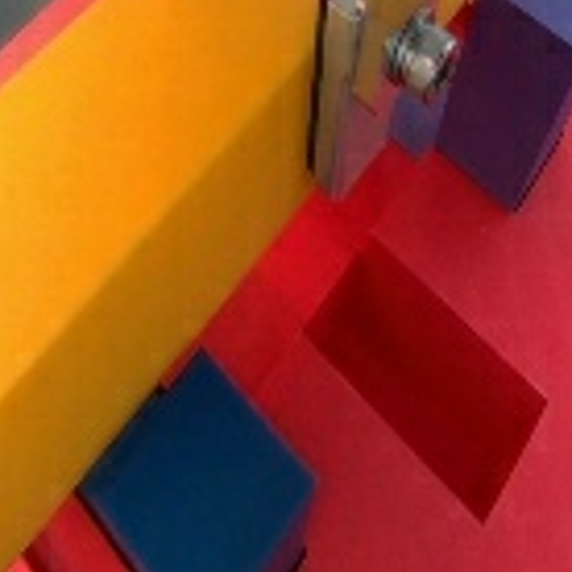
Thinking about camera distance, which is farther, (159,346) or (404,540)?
(404,540)

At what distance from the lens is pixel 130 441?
122mm

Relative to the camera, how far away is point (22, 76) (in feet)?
0.351

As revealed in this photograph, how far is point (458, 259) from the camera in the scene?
0.201m

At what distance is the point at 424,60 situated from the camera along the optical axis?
10.6cm

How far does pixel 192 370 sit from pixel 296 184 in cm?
3.6

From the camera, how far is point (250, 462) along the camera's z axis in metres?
0.121

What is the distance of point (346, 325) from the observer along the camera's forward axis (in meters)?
0.241

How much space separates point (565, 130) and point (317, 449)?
118 millimetres

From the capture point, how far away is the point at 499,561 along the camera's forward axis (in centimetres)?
17.1

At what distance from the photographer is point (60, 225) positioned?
0.317ft

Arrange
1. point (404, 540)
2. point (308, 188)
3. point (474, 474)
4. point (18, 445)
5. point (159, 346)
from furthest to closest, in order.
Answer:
point (474, 474) → point (404, 540) → point (308, 188) → point (159, 346) → point (18, 445)

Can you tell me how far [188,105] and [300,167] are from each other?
0.109 ft

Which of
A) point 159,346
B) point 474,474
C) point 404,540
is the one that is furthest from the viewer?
point 474,474

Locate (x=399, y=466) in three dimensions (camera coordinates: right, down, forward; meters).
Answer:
(0.030, 0.036, 0.178)

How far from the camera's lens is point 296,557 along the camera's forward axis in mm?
150

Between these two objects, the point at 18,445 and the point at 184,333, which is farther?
the point at 184,333

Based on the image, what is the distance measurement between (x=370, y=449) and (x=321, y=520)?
20 millimetres

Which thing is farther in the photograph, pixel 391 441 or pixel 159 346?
pixel 391 441

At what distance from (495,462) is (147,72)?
16.2cm

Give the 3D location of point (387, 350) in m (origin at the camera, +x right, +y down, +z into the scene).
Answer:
(0.036, 0.017, 0.236)

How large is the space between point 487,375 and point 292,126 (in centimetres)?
10.8

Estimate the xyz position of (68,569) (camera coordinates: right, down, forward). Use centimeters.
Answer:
(-5.9, 5.7, 17.5)
